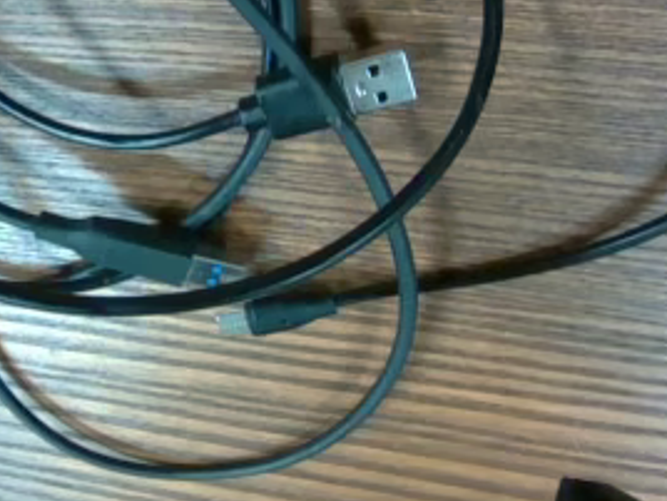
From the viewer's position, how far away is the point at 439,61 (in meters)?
0.169

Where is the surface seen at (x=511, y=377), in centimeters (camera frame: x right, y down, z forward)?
(4.2, 3.1, 20.8)

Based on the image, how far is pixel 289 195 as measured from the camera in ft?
0.615

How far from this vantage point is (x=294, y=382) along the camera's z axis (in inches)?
8.50

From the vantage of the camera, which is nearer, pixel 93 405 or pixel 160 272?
pixel 160 272

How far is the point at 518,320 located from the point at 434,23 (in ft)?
0.241

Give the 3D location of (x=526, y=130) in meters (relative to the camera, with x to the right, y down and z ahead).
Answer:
(0.038, -0.025, 0.175)

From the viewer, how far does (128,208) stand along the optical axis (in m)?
0.194

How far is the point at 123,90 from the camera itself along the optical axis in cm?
17.7

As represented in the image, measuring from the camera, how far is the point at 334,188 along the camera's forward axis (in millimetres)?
186

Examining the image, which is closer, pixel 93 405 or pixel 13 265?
pixel 13 265

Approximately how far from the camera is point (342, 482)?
0.233 metres

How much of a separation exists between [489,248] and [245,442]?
0.090m

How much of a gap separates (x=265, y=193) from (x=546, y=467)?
0.337 ft

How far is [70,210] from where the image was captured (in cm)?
19.6

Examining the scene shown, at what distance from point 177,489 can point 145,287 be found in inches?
2.88

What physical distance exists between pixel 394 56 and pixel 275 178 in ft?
0.142

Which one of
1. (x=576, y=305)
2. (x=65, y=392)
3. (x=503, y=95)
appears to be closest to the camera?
(x=503, y=95)

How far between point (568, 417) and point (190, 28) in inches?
5.13

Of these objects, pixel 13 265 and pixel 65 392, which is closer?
pixel 13 265

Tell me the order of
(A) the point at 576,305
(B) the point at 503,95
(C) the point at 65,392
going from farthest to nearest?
(C) the point at 65,392 > (A) the point at 576,305 > (B) the point at 503,95

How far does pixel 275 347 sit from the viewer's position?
8.30 inches

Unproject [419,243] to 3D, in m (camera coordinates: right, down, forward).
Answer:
(0.019, -0.002, 0.191)
